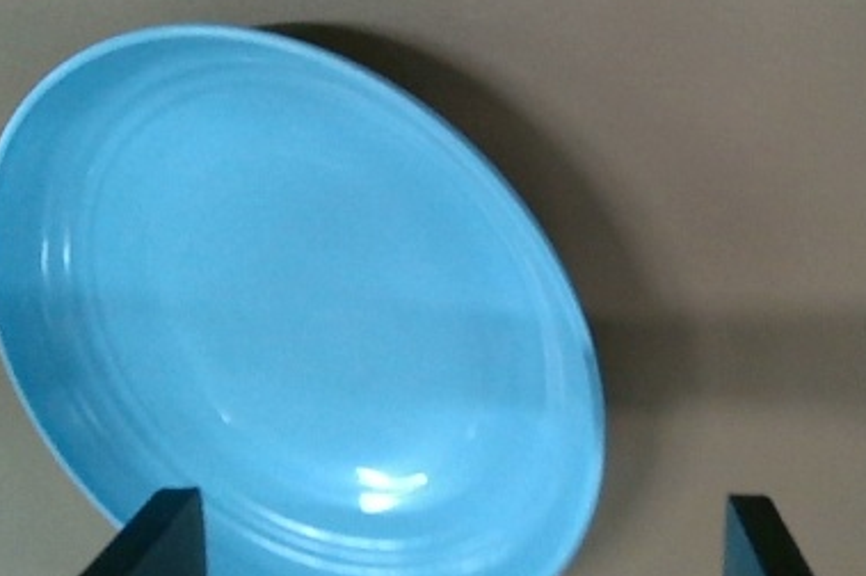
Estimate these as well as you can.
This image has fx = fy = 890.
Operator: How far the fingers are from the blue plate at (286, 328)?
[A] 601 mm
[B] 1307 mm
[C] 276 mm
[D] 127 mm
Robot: [D] 127 mm
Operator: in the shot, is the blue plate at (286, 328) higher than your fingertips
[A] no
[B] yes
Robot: [B] yes
